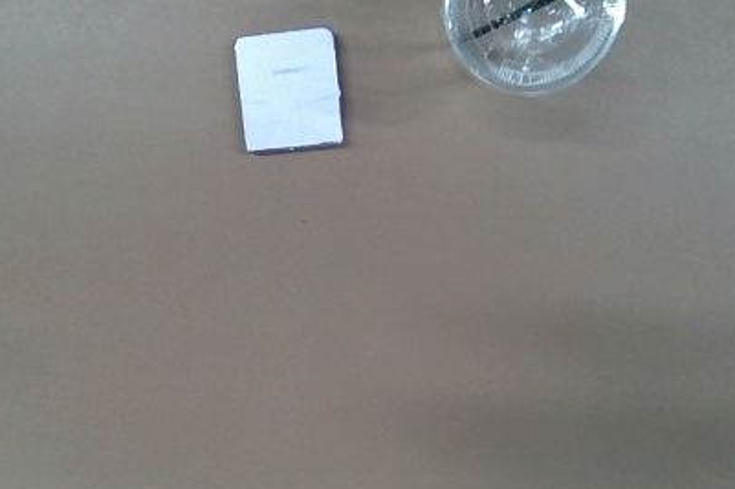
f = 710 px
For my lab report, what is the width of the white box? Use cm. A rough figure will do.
7
